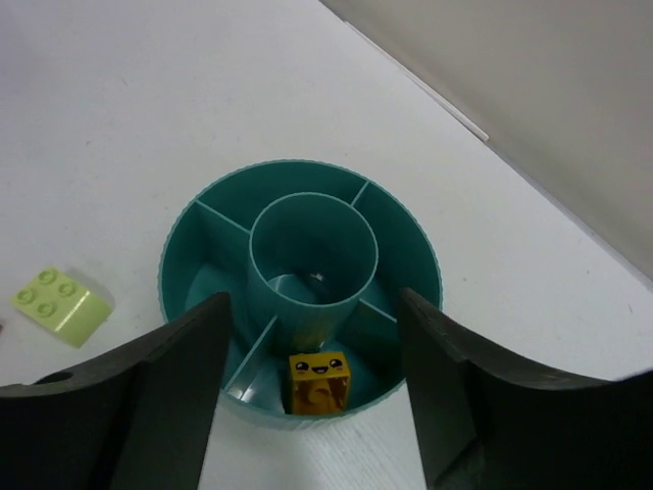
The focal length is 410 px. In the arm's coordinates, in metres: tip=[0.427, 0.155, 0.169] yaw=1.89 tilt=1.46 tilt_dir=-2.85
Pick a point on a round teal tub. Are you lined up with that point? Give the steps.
Round teal tub: pixel (311, 249)
Where the gripper would land, going straight down: (287, 368)
Gap right in the image ≈ 0.011 m
Gap up in the image ≈ 0.072 m
Image right, in the arm's axes = (cos(yaw), sin(yaw)) = (cos(1.89), sin(1.89)) = (-0.314, 0.949)
Image up, in the arm's axes = (-sin(yaw), cos(yaw)) = (-0.949, -0.314)
Move = gap right * image right + gap up * image up = 0.011 * (-0.314, 0.949) + 0.072 * (-0.949, -0.314) = (-0.072, -0.012) m
Target = tip + move = (0.427, 0.155) + (-0.072, -0.012) = (0.355, 0.143) m
Distance to move = sqrt((-0.072)^2 + (-0.012)^2) = 0.073 m
Lined up (within 0.02 m)? 0.073 >= 0.02, so no
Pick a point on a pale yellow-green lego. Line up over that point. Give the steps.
Pale yellow-green lego: pixel (53, 300)
Where the gripper would land, going straight down: (287, 368)
Gap right in the image ≈ -0.147 m
Gap up in the image ≈ 0.049 m
Image right, in the arm's axes = (cos(yaw), sin(yaw)) = (cos(1.89), sin(1.89)) = (-0.314, 0.949)
Image up, in the arm's axes = (-sin(yaw), cos(yaw)) = (-0.949, -0.314)
Move = gap right * image right + gap up * image up = -0.147 * (-0.314, 0.949) + 0.049 * (-0.949, -0.314) = (0.000, -0.155) m
Target = tip + move = (0.427, 0.155) + (0.000, -0.155) = (0.427, 0.000) m
Distance to move = sqrt(0.000^2 + (-0.155)^2) = 0.155 m
Already lined up (within 0.02 m)? 0.155 >= 0.02, so no
